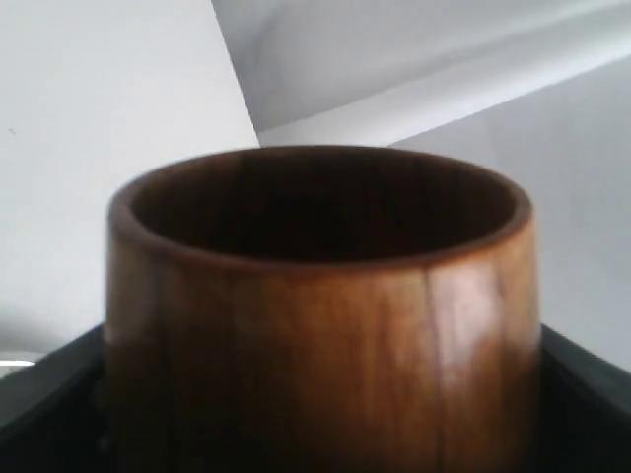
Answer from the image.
Checking: how far is the surface at column 197, row 146 from my camera right now?
[A] 85.2 inches
[B] 31.0 inches
[C] 51.4 inches
[D] 18.7 inches
[D]
Checking: how far is the surface at column 594, row 215 from my camera right now?
[A] 20.6 inches
[B] 38.4 inches
[C] 11.0 inches
[D] 71.9 inches
[A]
Checking: how far is the wooden cup at column 319, row 306 from my camera right now?
[A] 4.2 inches
[B] 2.4 inches
[B]
Checking: how far is the surface at column 532, row 398 from my camera right now?
[A] 6.0 inches
[B] 3.2 inches
[B]
Checking: how far is the surface at column 56, row 190 from my camera right now?
[A] 3.0 inches
[B] 13.2 inches
[C] 6.3 inches
[B]
